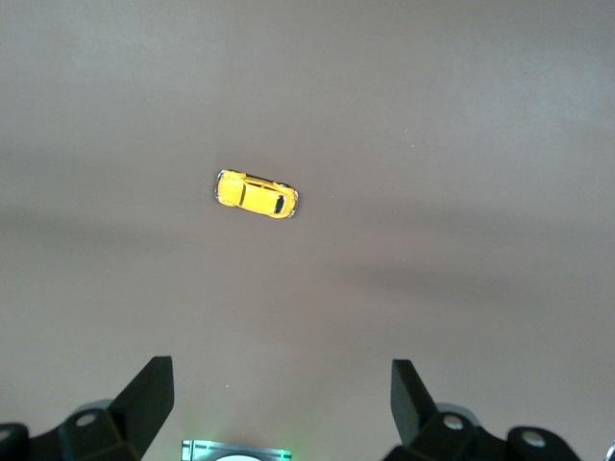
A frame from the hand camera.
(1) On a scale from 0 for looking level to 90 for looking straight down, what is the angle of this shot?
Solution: ~73 degrees
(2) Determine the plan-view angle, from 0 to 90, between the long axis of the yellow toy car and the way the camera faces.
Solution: ~74 degrees
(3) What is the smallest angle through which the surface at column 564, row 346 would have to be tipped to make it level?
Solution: ~0 degrees
